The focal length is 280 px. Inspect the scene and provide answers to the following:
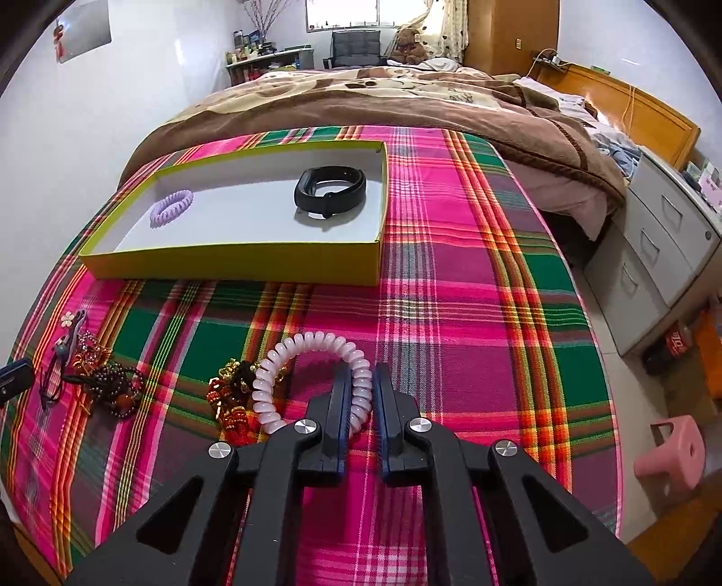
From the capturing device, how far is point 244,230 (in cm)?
19.8

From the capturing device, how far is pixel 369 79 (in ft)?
2.75

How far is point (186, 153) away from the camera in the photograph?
0.36 meters

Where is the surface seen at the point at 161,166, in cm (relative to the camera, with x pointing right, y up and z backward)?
(-33.5, 23.0, -33.9)

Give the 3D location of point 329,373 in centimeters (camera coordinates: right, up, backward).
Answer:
(-1.4, -3.4, -13.1)

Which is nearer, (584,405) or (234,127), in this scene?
(584,405)

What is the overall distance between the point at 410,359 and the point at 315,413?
6.3 centimetres

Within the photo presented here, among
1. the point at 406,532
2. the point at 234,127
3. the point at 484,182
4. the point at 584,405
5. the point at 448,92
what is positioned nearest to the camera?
the point at 406,532

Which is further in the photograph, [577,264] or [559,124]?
[577,264]

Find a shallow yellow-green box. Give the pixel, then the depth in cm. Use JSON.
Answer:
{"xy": [225, 262], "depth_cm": 15.1}

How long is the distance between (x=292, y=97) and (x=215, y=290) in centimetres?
80.5

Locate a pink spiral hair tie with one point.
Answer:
(311,343)

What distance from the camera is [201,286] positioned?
0.551 feet

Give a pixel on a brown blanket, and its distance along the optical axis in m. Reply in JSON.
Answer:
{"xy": [383, 113], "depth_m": 0.588}

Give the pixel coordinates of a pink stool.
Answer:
(672, 455)

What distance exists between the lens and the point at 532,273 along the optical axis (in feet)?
0.53

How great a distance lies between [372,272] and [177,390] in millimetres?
128

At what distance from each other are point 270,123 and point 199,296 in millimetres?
664

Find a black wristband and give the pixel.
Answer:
(329, 193)

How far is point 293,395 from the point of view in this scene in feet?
0.41

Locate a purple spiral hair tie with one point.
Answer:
(171, 208)

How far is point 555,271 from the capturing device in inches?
6.42

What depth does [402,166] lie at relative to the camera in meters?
0.26
